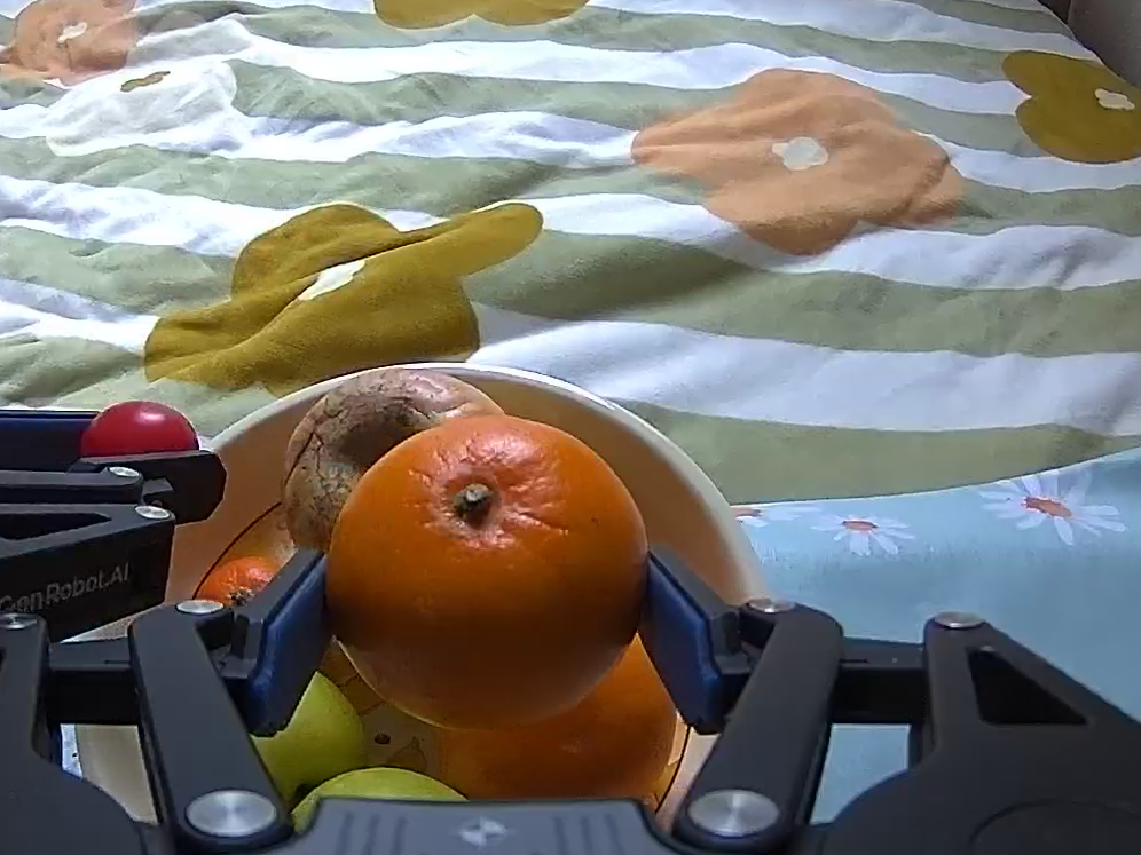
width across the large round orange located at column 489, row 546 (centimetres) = 5
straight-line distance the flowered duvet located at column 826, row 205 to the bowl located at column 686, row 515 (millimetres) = 474
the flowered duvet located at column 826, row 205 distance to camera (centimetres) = 63
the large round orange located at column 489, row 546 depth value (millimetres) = 117
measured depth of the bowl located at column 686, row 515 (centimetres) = 24
